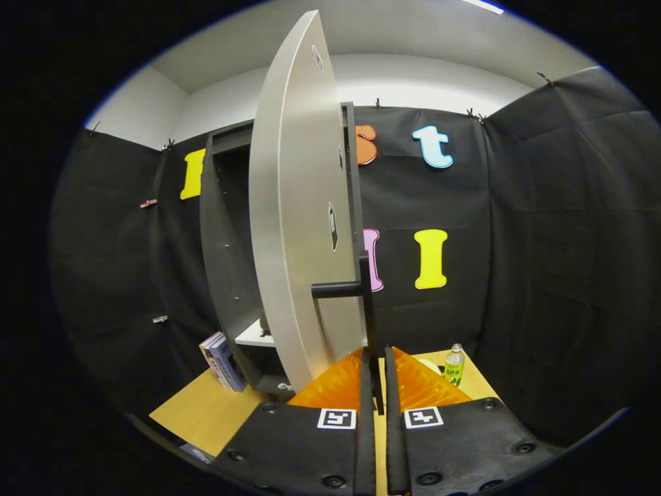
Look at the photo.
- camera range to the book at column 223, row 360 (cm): 60.0
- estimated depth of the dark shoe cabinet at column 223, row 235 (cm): 55.2
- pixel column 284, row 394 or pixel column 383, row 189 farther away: pixel column 383, row 189
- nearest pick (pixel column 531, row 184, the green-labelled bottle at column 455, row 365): green-labelled bottle at column 455, row 365
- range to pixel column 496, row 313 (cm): 77.2
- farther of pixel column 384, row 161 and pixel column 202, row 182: pixel column 384, row 161
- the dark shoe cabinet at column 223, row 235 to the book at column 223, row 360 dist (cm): 46.2
